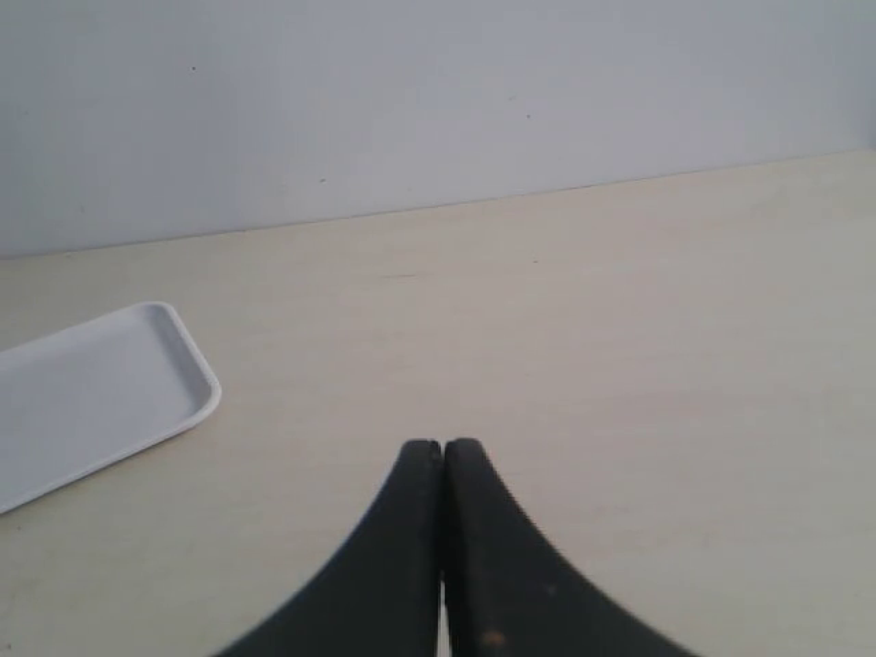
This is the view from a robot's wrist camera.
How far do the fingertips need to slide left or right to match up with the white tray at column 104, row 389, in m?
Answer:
left by 0.233
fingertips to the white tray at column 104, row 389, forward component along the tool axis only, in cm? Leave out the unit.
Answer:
33.3
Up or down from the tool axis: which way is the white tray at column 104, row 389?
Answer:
down
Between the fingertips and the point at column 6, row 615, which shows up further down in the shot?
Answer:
the point at column 6, row 615
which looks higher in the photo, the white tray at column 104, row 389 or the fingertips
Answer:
the white tray at column 104, row 389
